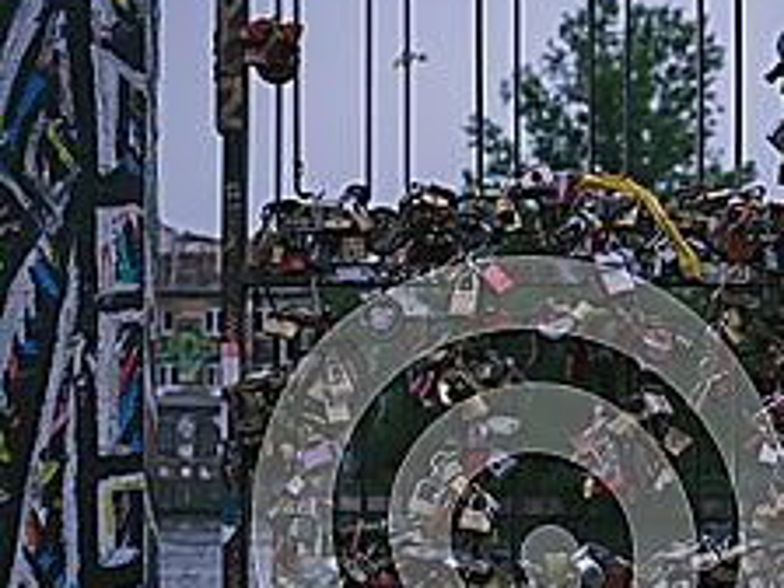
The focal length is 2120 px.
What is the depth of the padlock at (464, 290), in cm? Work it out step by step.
Endpoints: (469, 264), (462, 316)
True size ≈ 9.0 cm
Size in pixels = sqrt((469 - 462)^2 + (316 - 264)^2) = 52 px
Distance from the camera = focal length * true size / size in pixels = 2120 * 9.0 / 52 = 366.9 cm
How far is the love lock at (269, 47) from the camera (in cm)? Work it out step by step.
Endpoints: (273, 16), (273, 86)
True size ≈ 12.0 cm
Size in pixels = 86 - 16 = 70 px
Distance from the camera = focal length * true size / size in pixels = 2120 * 12.0 / 70 = 363.4 cm
